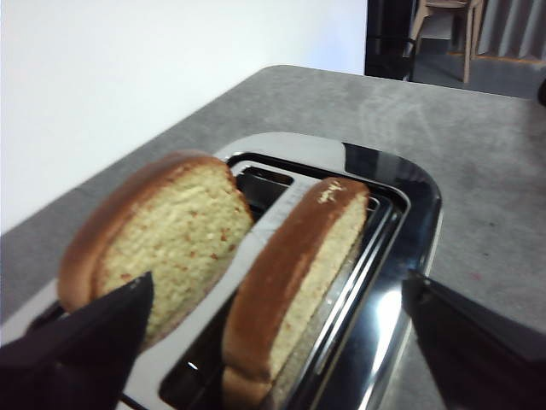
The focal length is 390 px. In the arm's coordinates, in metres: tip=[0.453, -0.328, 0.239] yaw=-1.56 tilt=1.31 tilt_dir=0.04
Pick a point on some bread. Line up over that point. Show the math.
Bread: pixel (294, 273)
Where the gripper would land: (278, 283)
Offset right in the picture ≈ 0.006 m
Offset up in the picture ≈ 0.002 m
Picture right, in the arm's axes = (cos(yaw), sin(yaw)) = (cos(-1.56), sin(-1.56)) = (0.011, -1.000)
Picture up, in the arm's axes = (-sin(yaw), cos(yaw)) = (1.000, 0.011)
Move = offset right · picture right + offset up · picture up = 0.006 · (0.011, -1.000) + 0.002 · (1.000, 0.011) = (0.002, -0.006) m
New position = tip + move = (0.453, -0.328) + (0.002, -0.006) = (0.455, -0.334) m
Length of the move = √(0.002² + (-0.006)²) = 0.006 m
Lined up to begin with (within 0.02 m)? 0.006 < 0.02, so yes
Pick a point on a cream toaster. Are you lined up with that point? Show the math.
Cream toaster: pixel (401, 257)
Where the gripper would land: (278, 283)
Offset right in the picture ≈ 0.054 m
Offset up in the picture ≈ 0.042 m
Picture right, in the arm's axes = (cos(yaw), sin(yaw)) = (cos(-1.56), sin(-1.56)) = (0.011, -1.000)
Picture up, in the arm's axes = (-sin(yaw), cos(yaw)) = (1.000, 0.011)
Move = offset right · picture right + offset up · picture up = 0.054 · (0.011, -1.000) + 0.042 · (1.000, 0.011) = (0.043, -0.054) m
New position = tip + move = (0.453, -0.328) + (0.043, -0.054) = (0.496, -0.382) m
Length of the move = √(0.043² + (-0.054)²) = 0.069 m
Lined up (within 0.02 m)? 0.069 ≥ 0.02, so no
